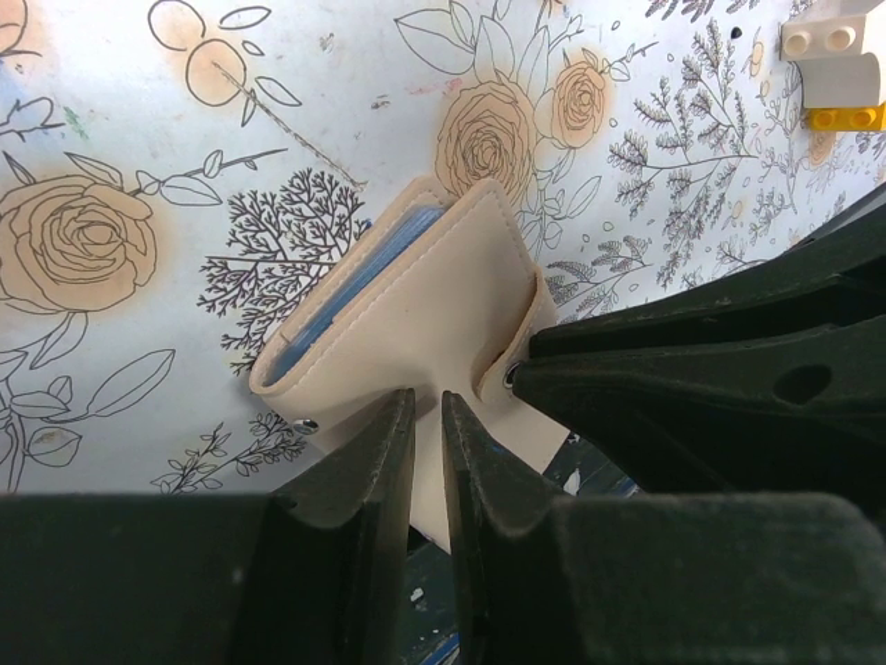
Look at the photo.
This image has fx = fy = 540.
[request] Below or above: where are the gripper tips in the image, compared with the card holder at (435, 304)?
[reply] below
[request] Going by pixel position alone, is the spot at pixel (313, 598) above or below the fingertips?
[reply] below
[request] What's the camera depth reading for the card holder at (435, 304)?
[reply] ~14.3 centimetres
